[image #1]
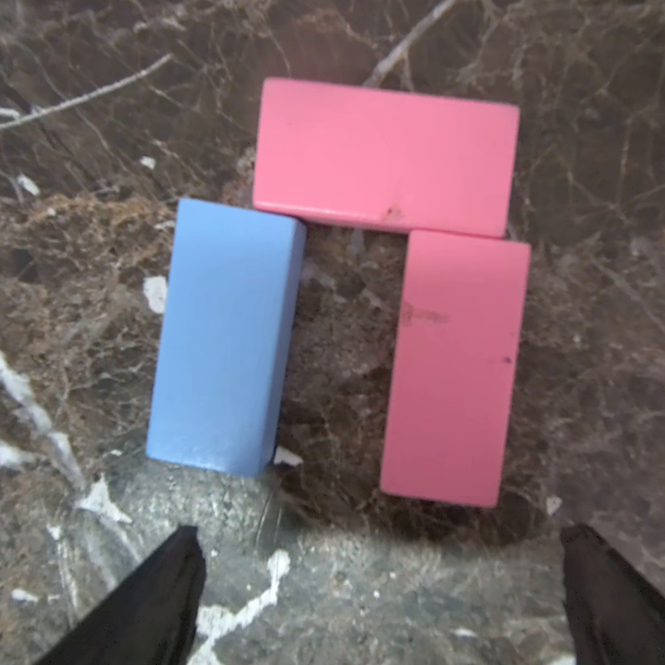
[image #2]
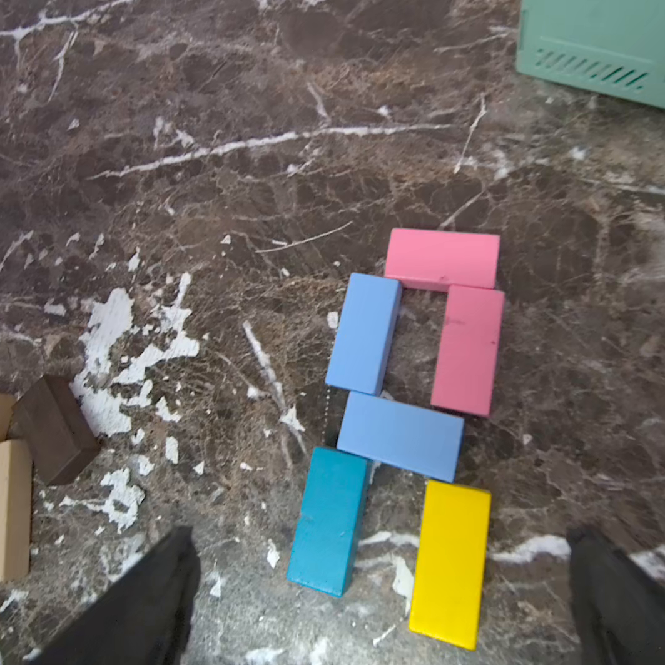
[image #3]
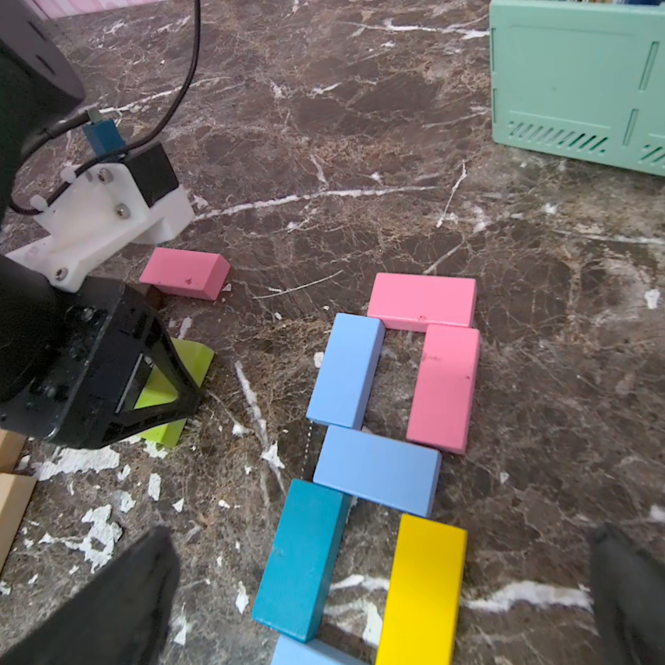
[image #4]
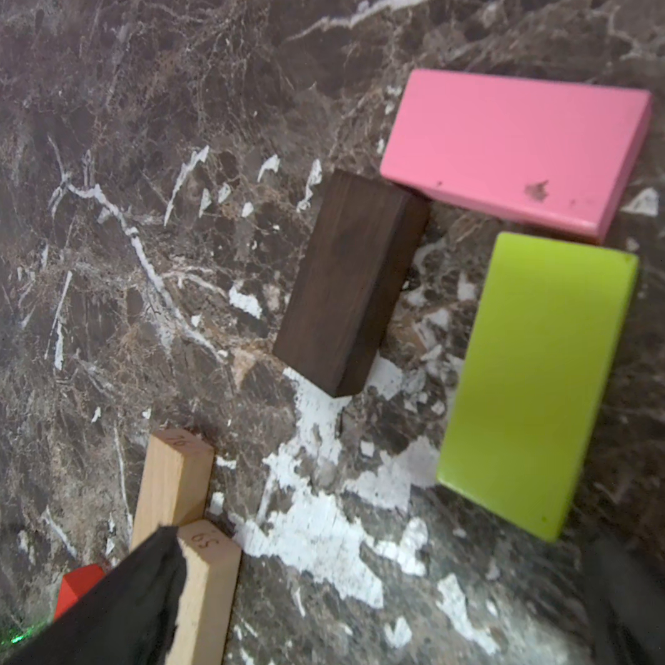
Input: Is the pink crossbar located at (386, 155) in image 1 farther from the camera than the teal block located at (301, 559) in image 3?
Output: no
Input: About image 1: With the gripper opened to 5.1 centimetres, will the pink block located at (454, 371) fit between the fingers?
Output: yes
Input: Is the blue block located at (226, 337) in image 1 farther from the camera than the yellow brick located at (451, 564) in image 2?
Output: no
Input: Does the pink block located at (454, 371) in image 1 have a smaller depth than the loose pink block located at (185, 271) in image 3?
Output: yes
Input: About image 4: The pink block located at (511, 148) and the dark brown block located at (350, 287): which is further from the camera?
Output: the dark brown block
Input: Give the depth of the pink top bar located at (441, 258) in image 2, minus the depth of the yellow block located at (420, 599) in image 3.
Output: 4.9 centimetres
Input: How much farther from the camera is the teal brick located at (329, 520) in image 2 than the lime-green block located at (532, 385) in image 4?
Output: 11.4 centimetres
